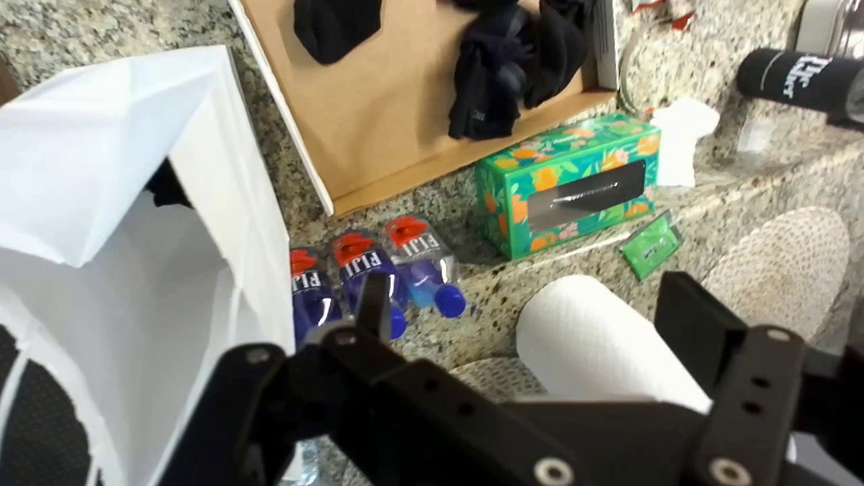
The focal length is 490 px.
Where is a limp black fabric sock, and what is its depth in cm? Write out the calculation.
Location: (334, 22)
Edges: (295, 32), (374, 32)
Span in the image = 374 - 295 = 79 px
Real span ≈ 8.1 cm
Depth = focal length · real span / span in the image = 490 · 8.1 / 79 = 50.2 cm
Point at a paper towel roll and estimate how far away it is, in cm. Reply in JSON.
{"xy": [598, 356], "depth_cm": 53.0}
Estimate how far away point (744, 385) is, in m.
0.092
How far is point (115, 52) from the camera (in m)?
0.461
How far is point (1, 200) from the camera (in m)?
0.227
